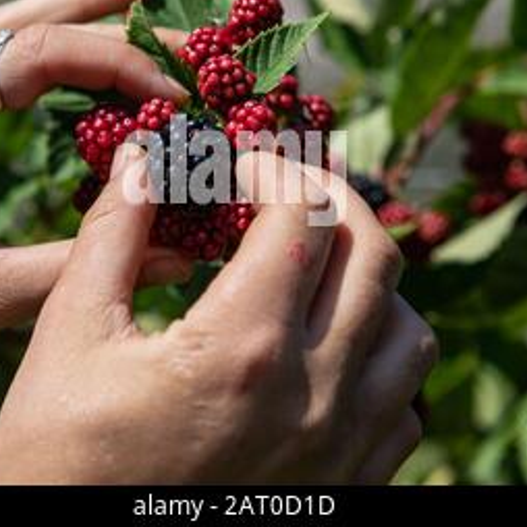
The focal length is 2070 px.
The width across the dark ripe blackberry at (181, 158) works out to 2.1 cm.
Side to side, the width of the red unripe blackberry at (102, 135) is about 1.7 cm.
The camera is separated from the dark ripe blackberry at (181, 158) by 48.1 cm.
